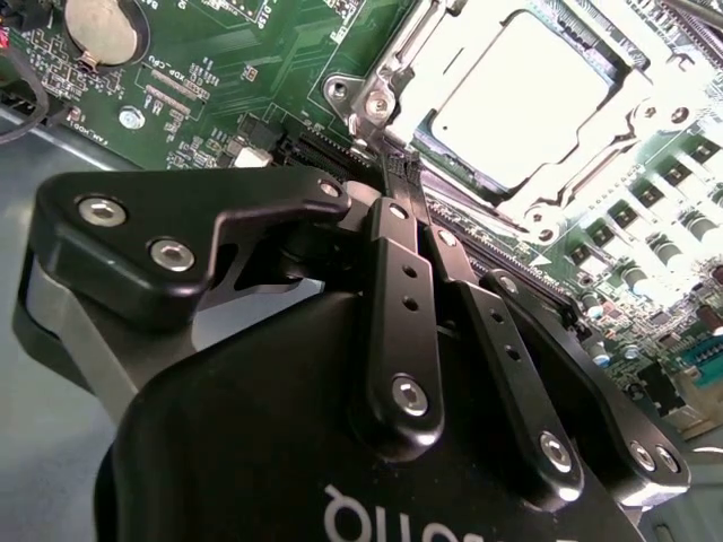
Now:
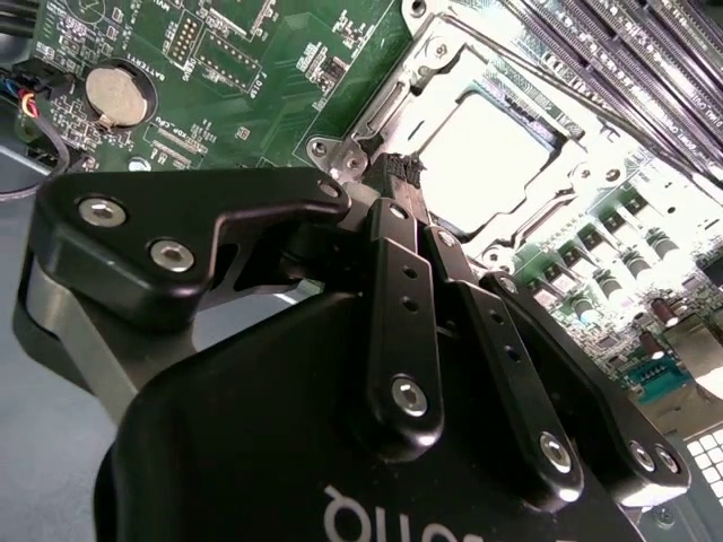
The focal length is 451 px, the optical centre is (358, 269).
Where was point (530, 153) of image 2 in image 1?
[586, 86]
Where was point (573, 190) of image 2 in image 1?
[633, 134]
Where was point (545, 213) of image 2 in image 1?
[598, 164]
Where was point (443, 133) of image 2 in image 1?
[485, 64]
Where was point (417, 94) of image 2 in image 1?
[455, 14]
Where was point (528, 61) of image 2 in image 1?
out of view
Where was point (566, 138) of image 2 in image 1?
[629, 68]
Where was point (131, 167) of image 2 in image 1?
[122, 120]
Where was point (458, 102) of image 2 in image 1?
[503, 24]
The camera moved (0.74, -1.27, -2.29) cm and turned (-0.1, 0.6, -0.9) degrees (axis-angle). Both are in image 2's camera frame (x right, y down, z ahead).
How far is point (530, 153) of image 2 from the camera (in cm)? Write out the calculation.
In image 1: (586, 86)
Lens distortion: small
Corrected for the turn = (586, 86) rotated by (0.1, -0.6, 0.9) degrees = (583, 90)
Shift in y = 90 - 153 = -63 px
Pixels from centre = 90 - 269 = -179 px
Depth = (focal length * move down - pixels from centre * move ahead) / shift = (451 * (-1.27) - (-179) * (-2.29)) / (-63) = (-572.77 - 409.91) / (-63) = -982.68 / (-63) = 15.6 cm
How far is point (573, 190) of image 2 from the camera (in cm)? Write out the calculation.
In image 1: (633, 134)
Lens distortion: small
Corrected for the turn = (633, 134) rotated by (0.1, -0.6, 0.9) degrees = (629, 138)
Shift in x = 629 - 573 = 56 px
Pixels from centre = 629 - 358 = 271 px
Depth = (focal length * move right - pixels from centre * move ahead) / shift = (451 * 0.74 - 271 * (-2.29)) / 56 = (333.74 - (-620.59)) / 56 = 954.33 / 56 = 17.0 cm
